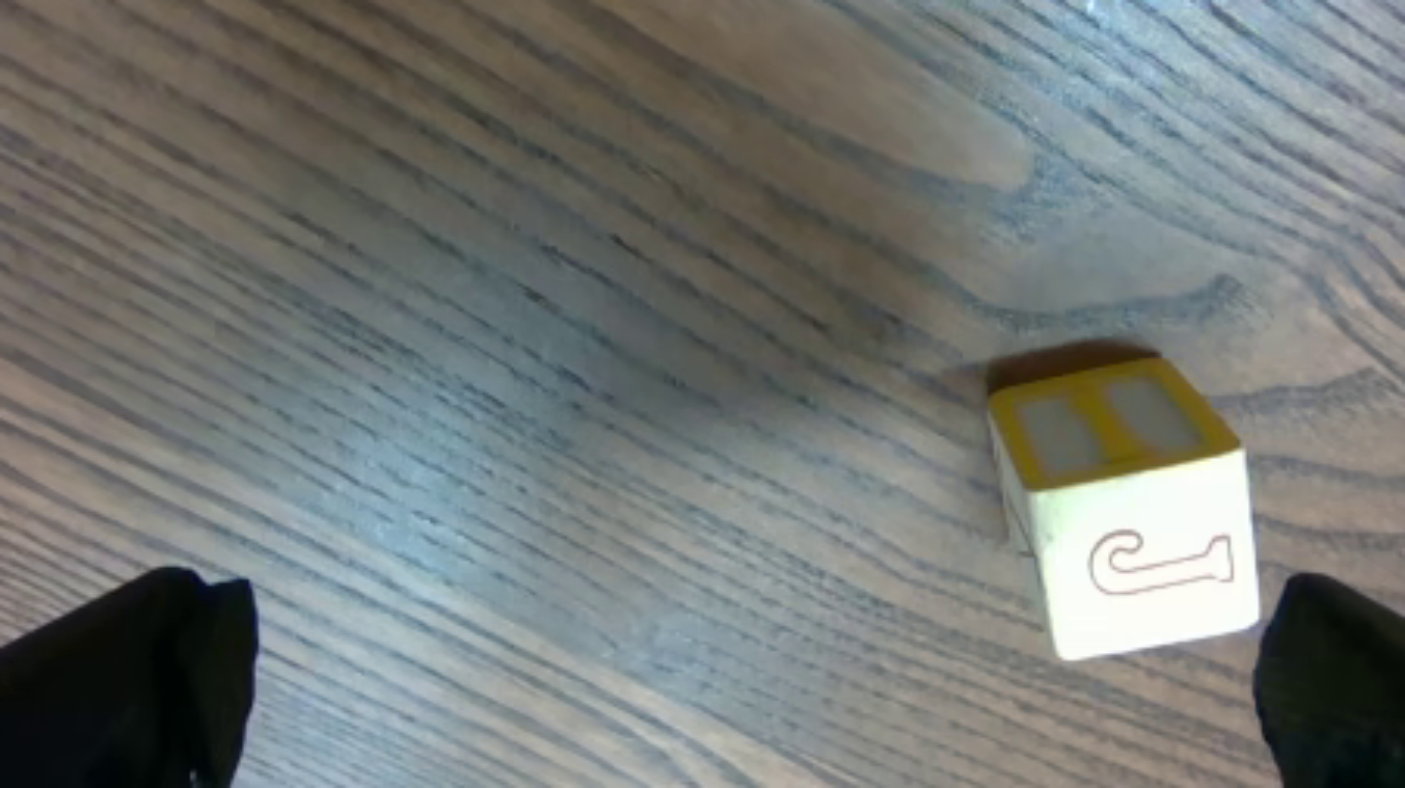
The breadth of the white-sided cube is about 3.1 centimetres.
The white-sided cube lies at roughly 14.4 centimetres from the camera.
